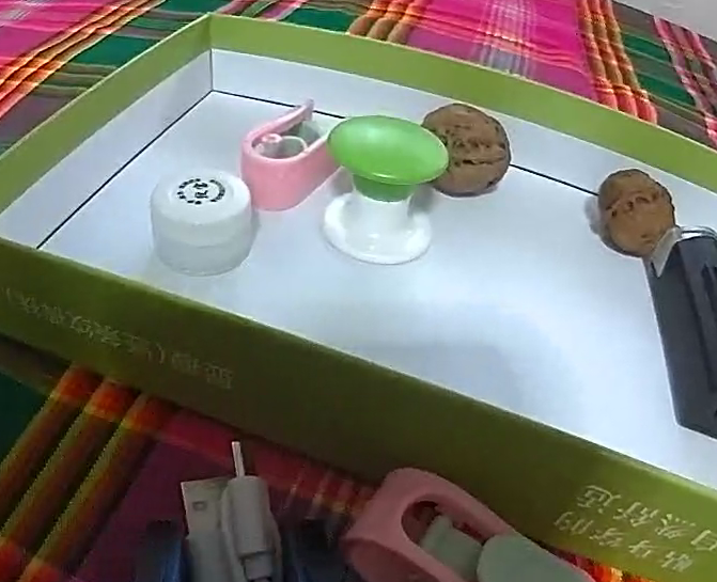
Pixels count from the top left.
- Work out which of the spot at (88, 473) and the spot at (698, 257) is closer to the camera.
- the spot at (88, 473)
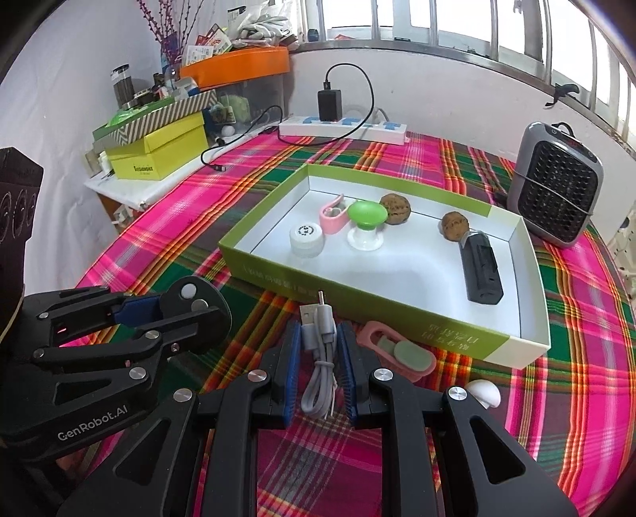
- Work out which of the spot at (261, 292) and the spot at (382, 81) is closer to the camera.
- the spot at (261, 292)
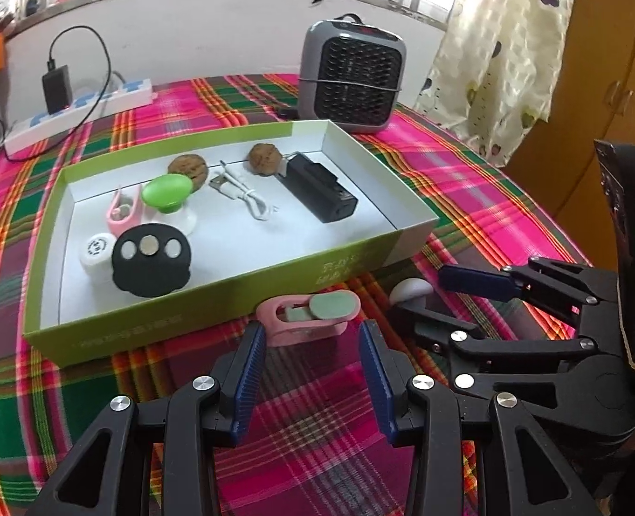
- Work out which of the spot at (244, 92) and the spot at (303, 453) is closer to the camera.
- the spot at (303, 453)
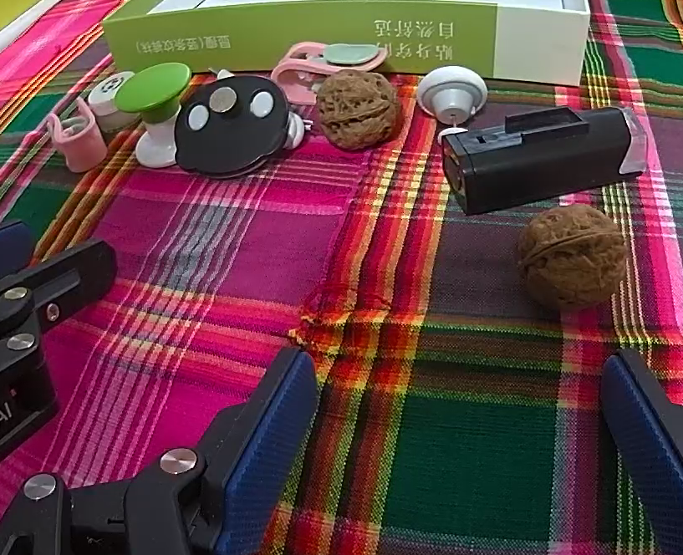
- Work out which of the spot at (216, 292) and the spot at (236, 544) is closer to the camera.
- the spot at (236, 544)
